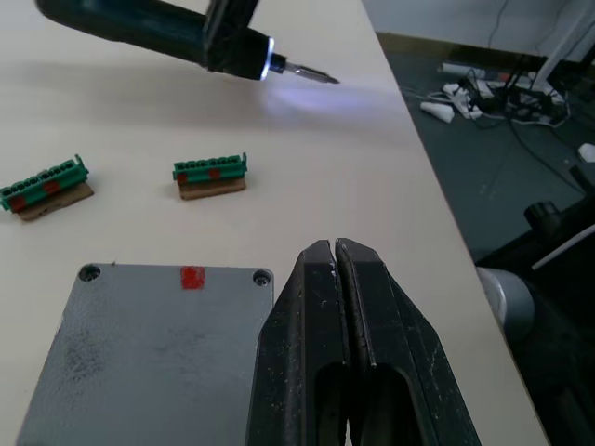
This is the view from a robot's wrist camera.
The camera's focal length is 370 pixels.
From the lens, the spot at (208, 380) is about 11.2 centimetres away.
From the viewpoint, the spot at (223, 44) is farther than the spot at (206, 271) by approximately 9.0 centimetres.
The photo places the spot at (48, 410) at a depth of 10.2 centimetres.
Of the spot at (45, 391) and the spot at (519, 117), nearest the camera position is the spot at (45, 391).
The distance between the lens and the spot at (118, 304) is 12.3 centimetres.
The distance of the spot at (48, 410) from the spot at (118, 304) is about 3.4 centimetres.
